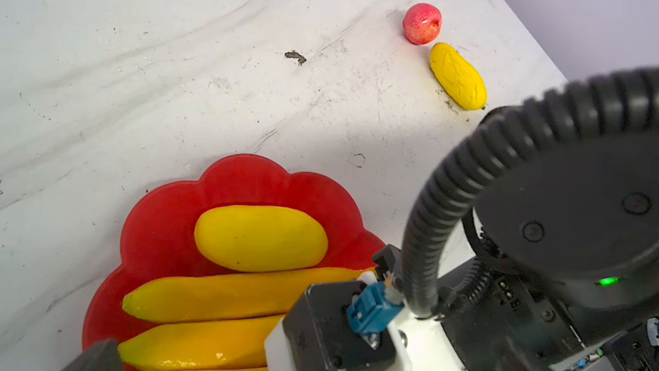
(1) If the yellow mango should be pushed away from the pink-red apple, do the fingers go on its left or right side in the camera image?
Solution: right
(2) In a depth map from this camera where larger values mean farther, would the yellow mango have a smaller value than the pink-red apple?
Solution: yes
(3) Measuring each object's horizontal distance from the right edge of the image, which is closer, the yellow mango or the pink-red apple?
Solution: the pink-red apple
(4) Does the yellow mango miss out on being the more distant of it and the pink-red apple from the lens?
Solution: yes
